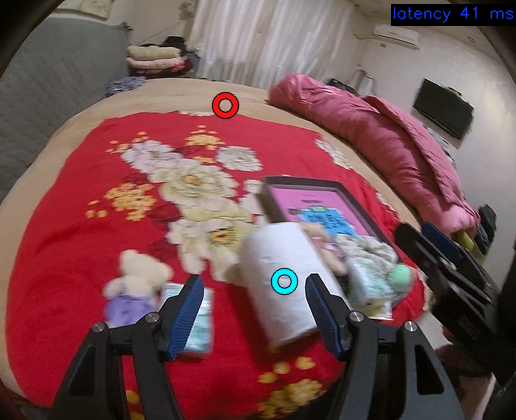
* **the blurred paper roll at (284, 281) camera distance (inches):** 7
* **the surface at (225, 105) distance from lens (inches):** 31
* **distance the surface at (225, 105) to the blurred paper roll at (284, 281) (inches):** 35
